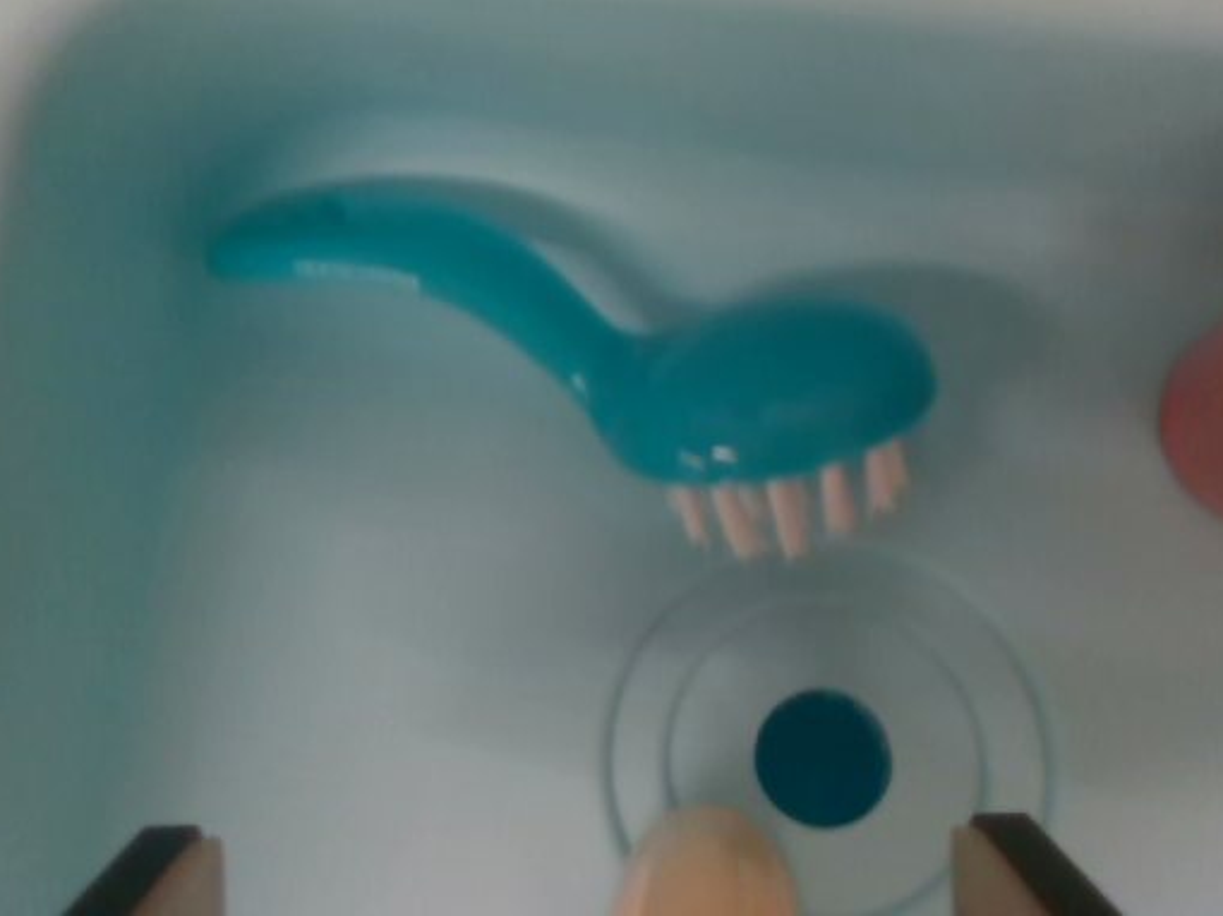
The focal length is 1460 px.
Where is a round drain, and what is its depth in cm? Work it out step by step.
Position in the image: (838, 698)
Endpoints: (610, 745), (1039, 720)
Apparent span = √((1039 − 610)² + (745 − 720)²) = 430 px
True span ≈ 5.7 cm
Distance = focal length × true span / apparent span = 1460 × 5.7 / 430 = 19.4 cm
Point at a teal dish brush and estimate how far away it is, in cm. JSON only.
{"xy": [758, 406], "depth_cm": 17.3}
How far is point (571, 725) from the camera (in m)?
0.202
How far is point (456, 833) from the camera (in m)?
0.202
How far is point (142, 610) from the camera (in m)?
0.199
